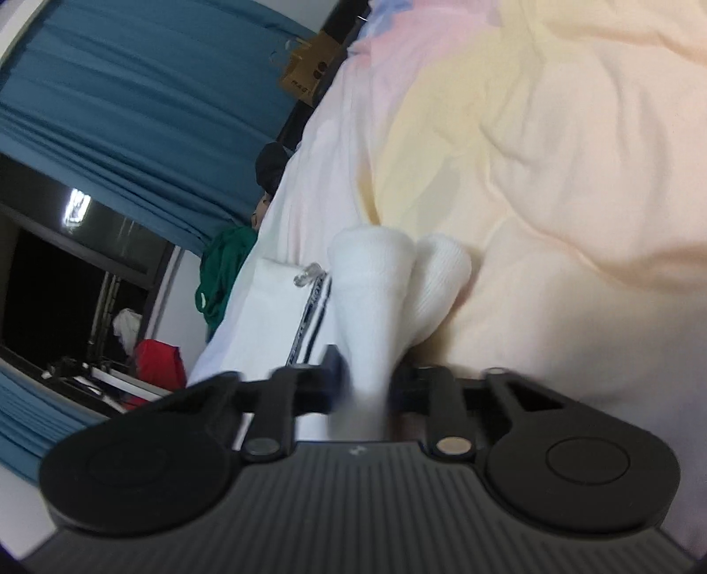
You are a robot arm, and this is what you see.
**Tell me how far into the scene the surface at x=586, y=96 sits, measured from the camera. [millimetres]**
about 113 mm

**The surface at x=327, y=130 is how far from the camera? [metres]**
about 0.403 m

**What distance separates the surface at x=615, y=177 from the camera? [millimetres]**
about 96 mm

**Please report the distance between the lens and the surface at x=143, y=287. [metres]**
about 1.481 m

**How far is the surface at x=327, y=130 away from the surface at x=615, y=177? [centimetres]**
about 37.1 cm

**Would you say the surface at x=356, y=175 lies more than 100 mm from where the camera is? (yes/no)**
yes

